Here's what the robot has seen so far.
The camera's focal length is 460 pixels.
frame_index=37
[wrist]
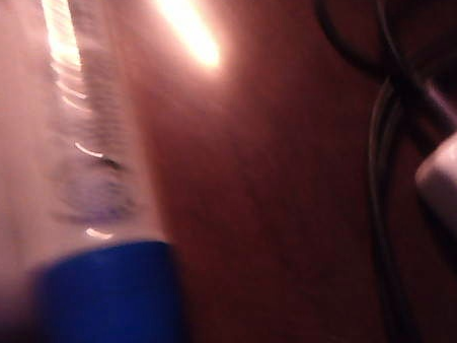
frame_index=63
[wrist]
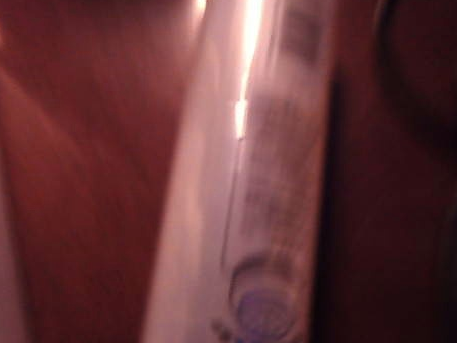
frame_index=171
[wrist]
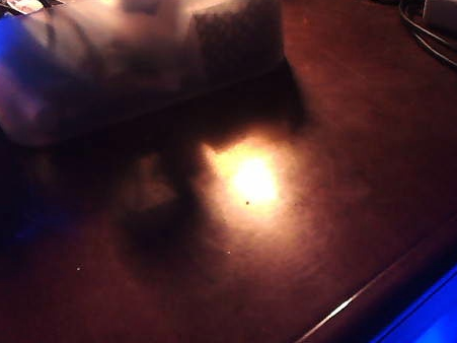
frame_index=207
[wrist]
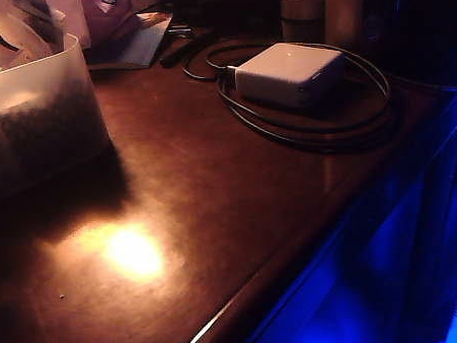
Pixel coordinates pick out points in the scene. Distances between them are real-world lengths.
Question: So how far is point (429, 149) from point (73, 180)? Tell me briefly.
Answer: Best guess: 29.5 centimetres.

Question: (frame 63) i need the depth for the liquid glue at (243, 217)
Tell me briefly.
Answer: 9.9 centimetres, roughly.

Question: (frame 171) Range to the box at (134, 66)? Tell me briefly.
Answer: About 31.4 centimetres from the camera.

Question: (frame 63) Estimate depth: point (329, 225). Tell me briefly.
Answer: Maybe 13.6 centimetres.

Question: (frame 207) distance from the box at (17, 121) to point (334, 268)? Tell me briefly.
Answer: ~23.6 centimetres

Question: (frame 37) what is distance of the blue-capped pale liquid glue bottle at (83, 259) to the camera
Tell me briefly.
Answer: That's 12.5 centimetres.

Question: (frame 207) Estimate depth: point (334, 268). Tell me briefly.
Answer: It's 29.5 centimetres away.

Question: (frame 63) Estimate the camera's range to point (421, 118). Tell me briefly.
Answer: Point (421, 118) sits about 14.4 centimetres away.

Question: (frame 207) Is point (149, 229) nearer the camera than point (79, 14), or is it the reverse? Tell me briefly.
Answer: Pretty sure it's point (149, 229).

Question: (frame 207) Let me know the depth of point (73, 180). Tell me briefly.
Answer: Somewhere near 35.5 centimetres.

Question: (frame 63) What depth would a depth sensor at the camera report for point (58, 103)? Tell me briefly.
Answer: Somewhere near 15.7 centimetres.

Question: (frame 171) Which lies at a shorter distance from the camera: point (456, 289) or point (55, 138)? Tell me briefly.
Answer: That would be point (456, 289).

